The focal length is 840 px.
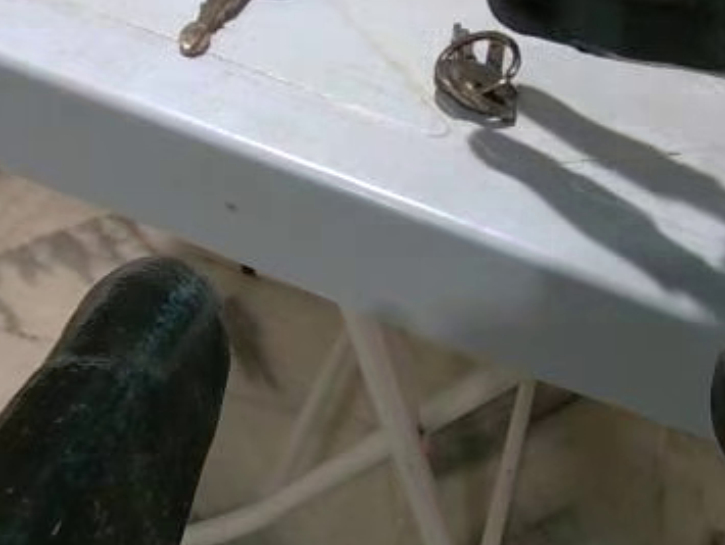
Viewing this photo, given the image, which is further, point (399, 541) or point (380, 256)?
point (399, 541)

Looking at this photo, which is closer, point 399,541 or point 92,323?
point 92,323

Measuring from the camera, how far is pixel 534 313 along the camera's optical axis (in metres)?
0.210

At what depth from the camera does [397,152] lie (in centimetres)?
22.1

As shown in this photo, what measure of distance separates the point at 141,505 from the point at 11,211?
1.131 meters

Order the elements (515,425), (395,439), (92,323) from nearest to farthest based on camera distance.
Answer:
(92,323) → (395,439) → (515,425)

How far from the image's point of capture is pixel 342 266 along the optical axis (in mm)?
222

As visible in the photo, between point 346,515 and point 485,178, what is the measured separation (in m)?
0.738

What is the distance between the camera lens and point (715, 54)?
0.158 m

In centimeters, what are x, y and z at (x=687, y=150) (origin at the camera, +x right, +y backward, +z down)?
(9.8, -24.5, -3.7)

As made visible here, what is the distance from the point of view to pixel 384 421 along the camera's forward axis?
1.865 feet

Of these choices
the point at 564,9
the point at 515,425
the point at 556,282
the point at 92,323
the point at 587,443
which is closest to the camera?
the point at 92,323

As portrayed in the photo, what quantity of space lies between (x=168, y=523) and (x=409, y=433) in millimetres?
501

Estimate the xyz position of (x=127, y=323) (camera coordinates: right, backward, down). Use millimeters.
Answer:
(-23, -84, 5)

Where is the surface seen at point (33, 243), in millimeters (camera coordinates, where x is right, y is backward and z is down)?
(-415, -1079, -36)

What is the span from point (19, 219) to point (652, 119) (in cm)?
100.3

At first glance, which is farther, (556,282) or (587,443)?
(587,443)

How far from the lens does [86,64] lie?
0.222 m

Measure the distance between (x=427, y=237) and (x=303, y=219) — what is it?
3.3 cm

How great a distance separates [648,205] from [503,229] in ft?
0.154

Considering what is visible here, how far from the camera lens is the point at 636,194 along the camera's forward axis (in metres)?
0.226

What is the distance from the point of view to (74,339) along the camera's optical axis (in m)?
0.081

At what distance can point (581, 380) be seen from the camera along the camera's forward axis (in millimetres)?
216
